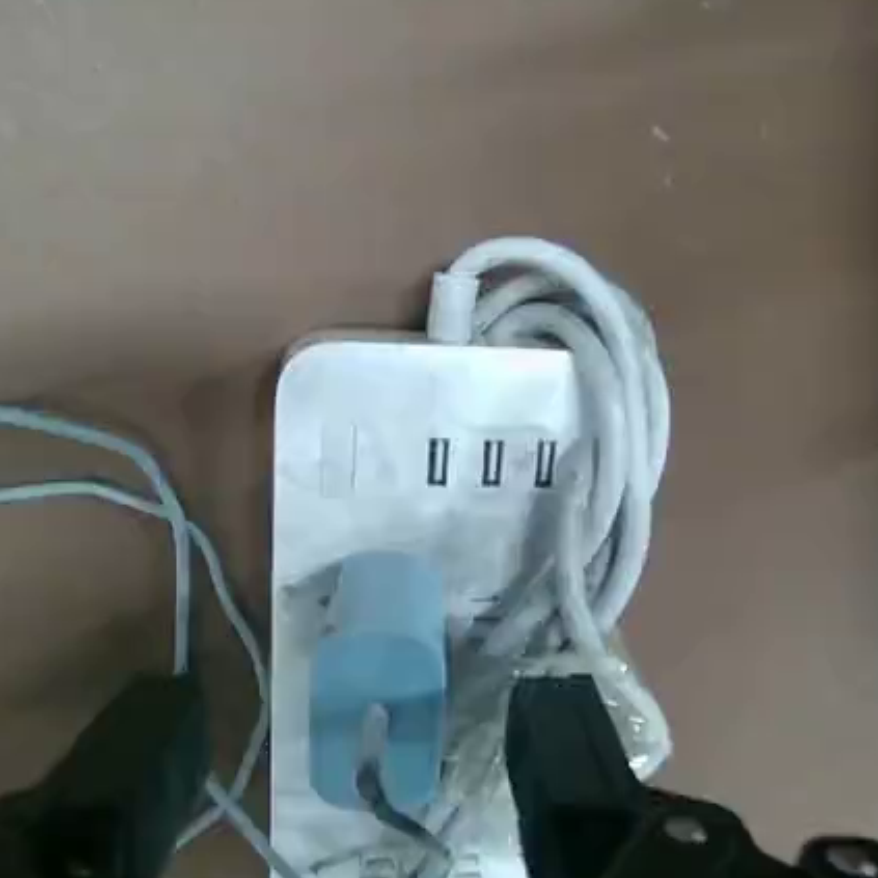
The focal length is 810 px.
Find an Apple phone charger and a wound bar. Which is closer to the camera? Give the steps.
Apple phone charger: pixel (376, 656), depth ≈ 15.8 cm
Wound bar: pixel (586, 439), depth ≈ 19.6 cm
Compare the depths: 15.8 < 19.6
Answer: Apple phone charger
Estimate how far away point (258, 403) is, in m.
0.216
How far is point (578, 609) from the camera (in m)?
0.186
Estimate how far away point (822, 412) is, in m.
0.289
